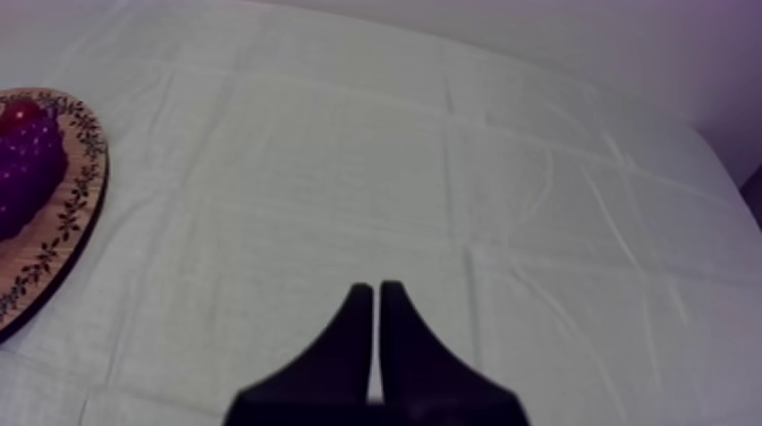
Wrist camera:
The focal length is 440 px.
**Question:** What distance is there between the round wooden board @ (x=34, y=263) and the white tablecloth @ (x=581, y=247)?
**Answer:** approx 46.0 centimetres

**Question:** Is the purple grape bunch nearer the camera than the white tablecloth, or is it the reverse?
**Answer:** Going with the purple grape bunch.

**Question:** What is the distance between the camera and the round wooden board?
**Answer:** About 24.0 centimetres.

